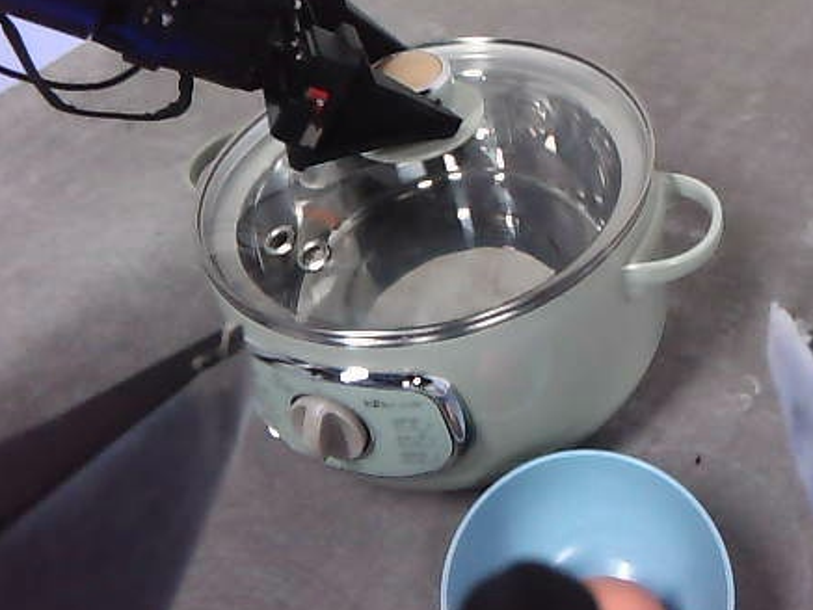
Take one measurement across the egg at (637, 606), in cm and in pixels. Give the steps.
Actual span ≈ 2.9 cm
Opposite edges: (598, 606), (663, 606)
Span in pixels = 663 − 598 = 65 px
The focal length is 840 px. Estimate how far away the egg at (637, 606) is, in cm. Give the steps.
Distance from the camera = focal length × actual span ÷ span in pixels = 840 × 2.9 ÷ 65 = 37.5 cm
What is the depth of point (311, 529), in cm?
43.8
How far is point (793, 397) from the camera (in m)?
0.123
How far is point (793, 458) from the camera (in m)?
0.434
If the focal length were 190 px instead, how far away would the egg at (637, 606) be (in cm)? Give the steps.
Distance from the camera = focal length × actual span ÷ span in pixels = 190 × 2.9 ÷ 65 = 8.5 cm
